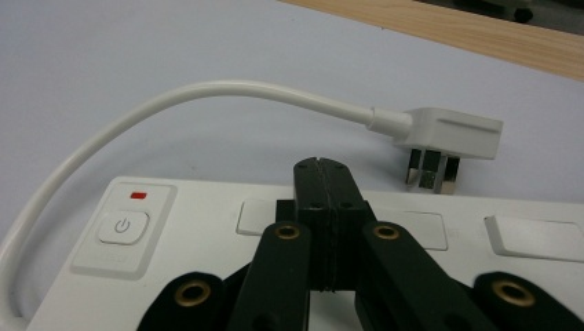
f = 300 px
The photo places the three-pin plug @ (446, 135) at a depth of 5 in.
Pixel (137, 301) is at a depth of 4 in.
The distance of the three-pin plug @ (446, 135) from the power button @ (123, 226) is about 5 in.
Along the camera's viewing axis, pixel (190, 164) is 6 in out.
